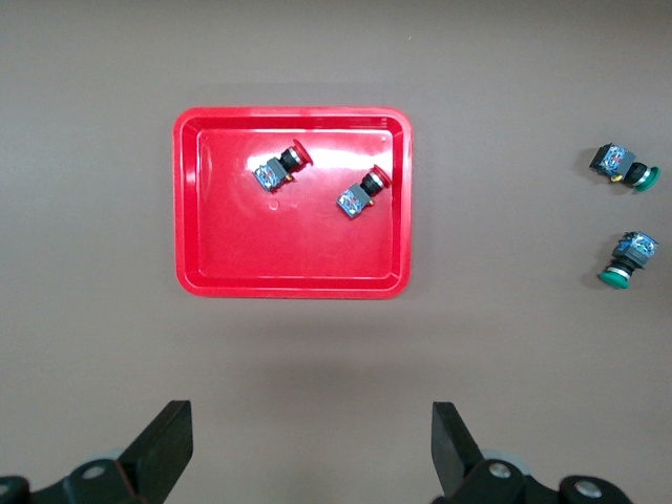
### What would you say the width of the red tray is? Give it in millimetres.
328 mm

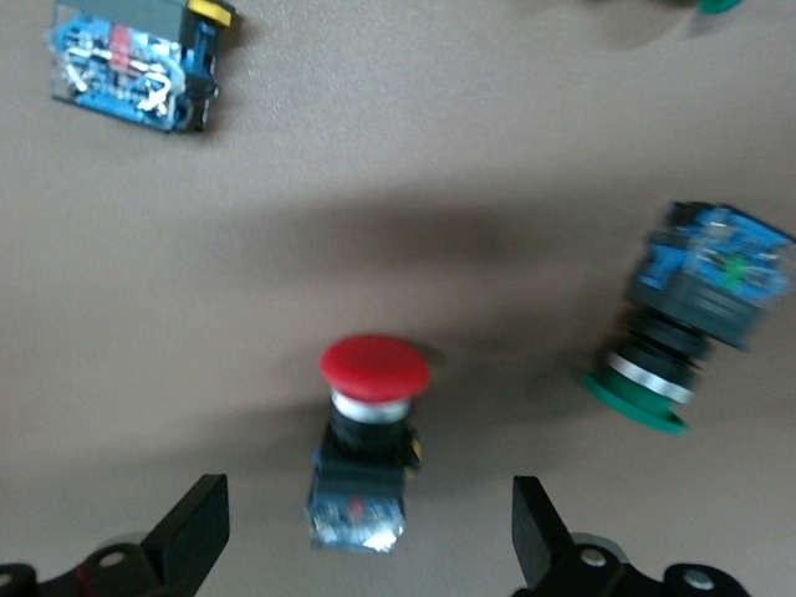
### What would you say the width of the red button is? Give it in millimetres.
38 mm

